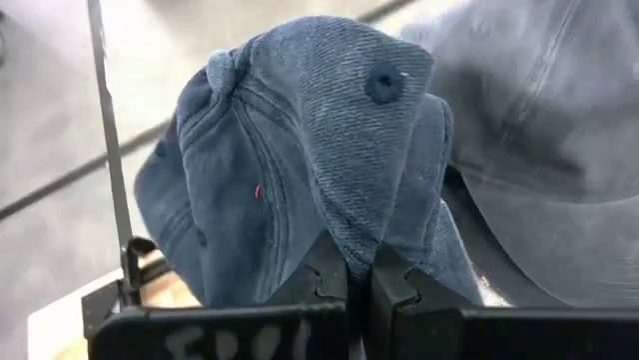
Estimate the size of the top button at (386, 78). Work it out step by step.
True size ≈ 1.1 cm
Edges: (378, 103), (391, 64)
Apparent size = √((391 - 378)² + (103 - 64)²) = 41 px
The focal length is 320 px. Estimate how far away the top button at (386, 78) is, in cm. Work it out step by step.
Depth = focal length · true size / apparent size = 320 · 1.1 / 41 = 8.6 cm
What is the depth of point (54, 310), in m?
0.495
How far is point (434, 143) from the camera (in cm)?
9.7
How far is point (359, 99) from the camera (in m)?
0.083
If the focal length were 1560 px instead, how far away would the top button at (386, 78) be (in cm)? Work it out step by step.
Depth = focal length · true size / apparent size = 1560 · 1.1 / 41 = 41.9 cm
